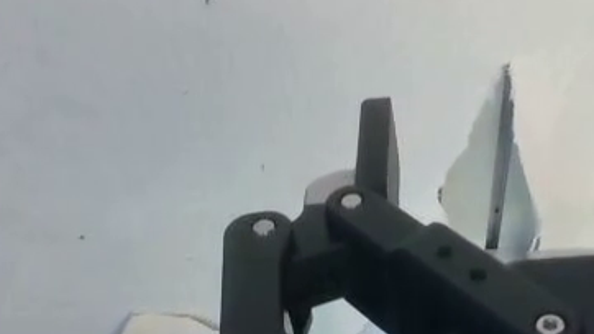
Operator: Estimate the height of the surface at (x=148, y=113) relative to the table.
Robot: 0.0 cm
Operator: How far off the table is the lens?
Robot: 40.1 cm
